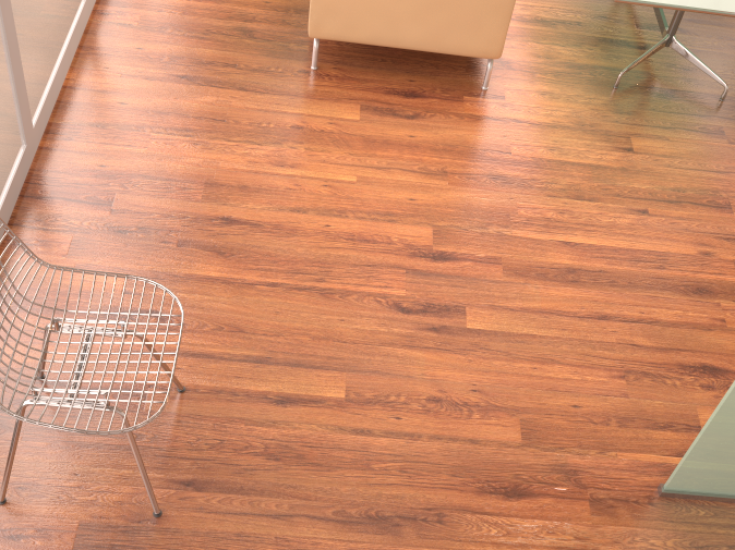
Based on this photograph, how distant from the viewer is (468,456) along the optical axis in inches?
120

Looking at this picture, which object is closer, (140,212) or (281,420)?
(281,420)

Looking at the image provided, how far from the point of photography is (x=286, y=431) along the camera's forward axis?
3.03 meters

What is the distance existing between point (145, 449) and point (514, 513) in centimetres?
114

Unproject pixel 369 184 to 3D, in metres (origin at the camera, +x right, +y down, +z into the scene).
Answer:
(0.01, -0.36, 3.88)

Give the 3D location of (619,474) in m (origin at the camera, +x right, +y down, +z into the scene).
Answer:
(0.81, 0.64, 3.06)

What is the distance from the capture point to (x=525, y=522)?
290 cm

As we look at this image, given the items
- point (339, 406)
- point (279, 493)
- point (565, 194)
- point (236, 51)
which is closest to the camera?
point (279, 493)

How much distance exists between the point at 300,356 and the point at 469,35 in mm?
1762

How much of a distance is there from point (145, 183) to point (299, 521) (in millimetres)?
1555

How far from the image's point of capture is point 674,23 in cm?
458

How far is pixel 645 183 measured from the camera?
13.4 feet

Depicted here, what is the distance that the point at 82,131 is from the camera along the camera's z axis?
153 inches

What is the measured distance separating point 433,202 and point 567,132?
0.82 meters

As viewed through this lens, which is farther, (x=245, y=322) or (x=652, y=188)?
(x=652, y=188)

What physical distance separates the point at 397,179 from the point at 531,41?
130 centimetres

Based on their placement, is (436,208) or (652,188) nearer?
(436,208)

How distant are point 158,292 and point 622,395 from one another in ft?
5.39

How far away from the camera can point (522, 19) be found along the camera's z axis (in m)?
4.87

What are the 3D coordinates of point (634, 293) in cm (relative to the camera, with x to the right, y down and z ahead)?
(101, 7, 363)

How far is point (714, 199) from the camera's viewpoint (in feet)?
13.4

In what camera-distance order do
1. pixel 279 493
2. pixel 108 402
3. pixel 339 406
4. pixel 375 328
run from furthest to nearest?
pixel 375 328 > pixel 339 406 > pixel 279 493 > pixel 108 402

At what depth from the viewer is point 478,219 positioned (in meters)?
3.81
